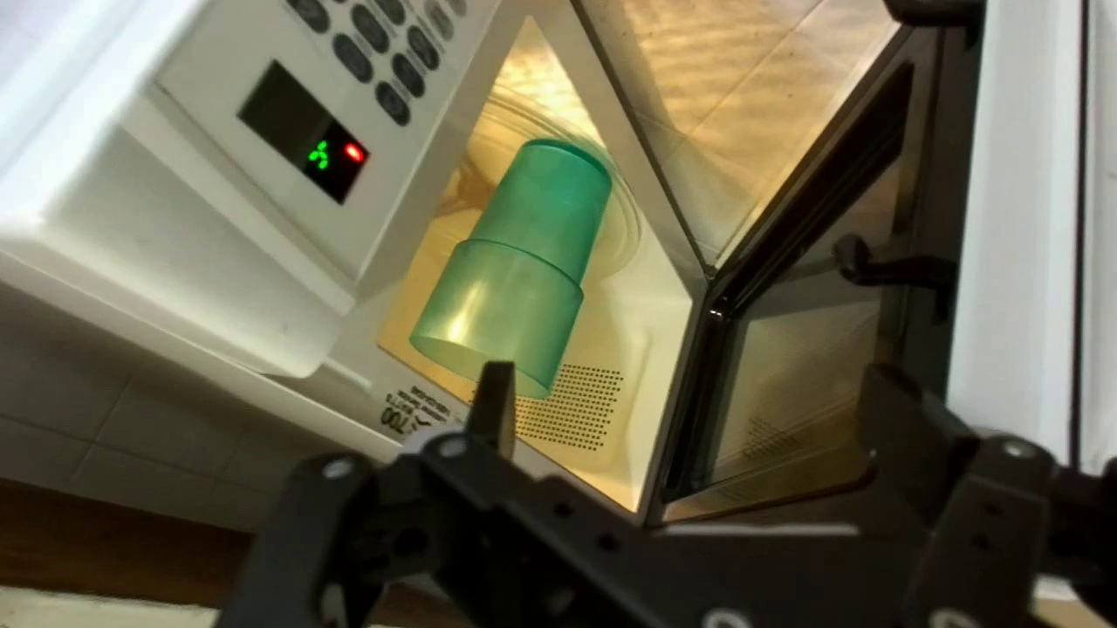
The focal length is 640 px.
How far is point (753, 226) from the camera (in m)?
0.464
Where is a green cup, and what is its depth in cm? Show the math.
Pixel: (531, 262)
Endpoints: (466, 238), (582, 287)
Span in pixels = √((582 - 466)² + (287 - 238)²) = 126 px
Physical span ≈ 7.1 cm
Distance = focal length × physical span / span in pixels = 640 × 7.1 / 126 = 36.1 cm
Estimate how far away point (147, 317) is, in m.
0.161
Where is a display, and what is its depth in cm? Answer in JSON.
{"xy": [306, 132], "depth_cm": 17.3}
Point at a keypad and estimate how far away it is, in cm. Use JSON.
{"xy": [351, 59], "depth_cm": 18.5}
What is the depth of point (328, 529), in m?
0.093
